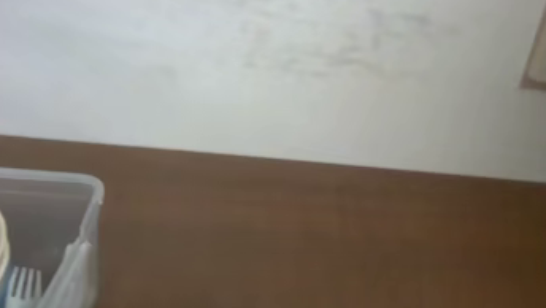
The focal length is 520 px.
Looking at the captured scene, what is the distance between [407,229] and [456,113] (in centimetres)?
17.7

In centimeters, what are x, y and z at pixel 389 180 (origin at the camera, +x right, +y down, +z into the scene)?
(14.6, 3.3, 62.8)

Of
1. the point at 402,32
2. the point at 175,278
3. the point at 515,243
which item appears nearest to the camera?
the point at 175,278

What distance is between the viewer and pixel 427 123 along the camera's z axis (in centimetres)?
62.8

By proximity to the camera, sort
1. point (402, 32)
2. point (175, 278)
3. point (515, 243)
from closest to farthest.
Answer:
point (175, 278)
point (515, 243)
point (402, 32)

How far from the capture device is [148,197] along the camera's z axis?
54.7 centimetres

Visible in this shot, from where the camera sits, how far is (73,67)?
0.598 metres

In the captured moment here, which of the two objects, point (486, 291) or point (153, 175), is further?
point (153, 175)

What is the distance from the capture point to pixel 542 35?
1.868ft

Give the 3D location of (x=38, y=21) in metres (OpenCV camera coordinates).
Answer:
(-0.244, -0.139, 0.575)

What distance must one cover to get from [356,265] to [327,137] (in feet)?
0.672

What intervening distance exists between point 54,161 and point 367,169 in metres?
0.363

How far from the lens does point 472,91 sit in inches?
23.89

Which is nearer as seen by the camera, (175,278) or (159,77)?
(175,278)

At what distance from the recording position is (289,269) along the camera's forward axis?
0.463 meters

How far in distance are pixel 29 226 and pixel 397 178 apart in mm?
414

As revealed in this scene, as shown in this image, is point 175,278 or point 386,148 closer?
point 175,278

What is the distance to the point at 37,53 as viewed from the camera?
0.591 m

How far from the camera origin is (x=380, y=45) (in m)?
0.582

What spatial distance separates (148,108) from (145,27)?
9.4 centimetres

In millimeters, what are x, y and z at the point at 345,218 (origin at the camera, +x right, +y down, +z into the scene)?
(78, 69, 546)

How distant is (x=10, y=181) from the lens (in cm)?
37.3

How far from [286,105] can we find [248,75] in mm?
57
